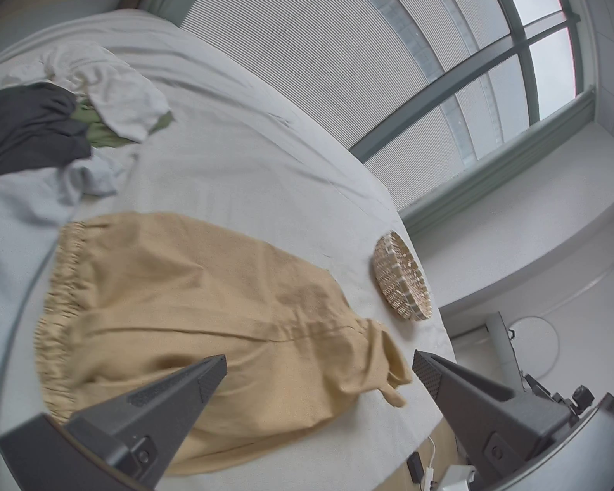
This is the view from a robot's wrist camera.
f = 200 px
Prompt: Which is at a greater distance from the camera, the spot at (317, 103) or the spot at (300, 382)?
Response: The spot at (317, 103).

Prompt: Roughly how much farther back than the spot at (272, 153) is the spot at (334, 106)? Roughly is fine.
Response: 0.65 m.

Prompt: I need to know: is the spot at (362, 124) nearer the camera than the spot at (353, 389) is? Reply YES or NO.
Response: NO.

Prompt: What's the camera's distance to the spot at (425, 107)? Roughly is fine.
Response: 1.02 m.

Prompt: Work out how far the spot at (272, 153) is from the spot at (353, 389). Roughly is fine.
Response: 0.51 m.

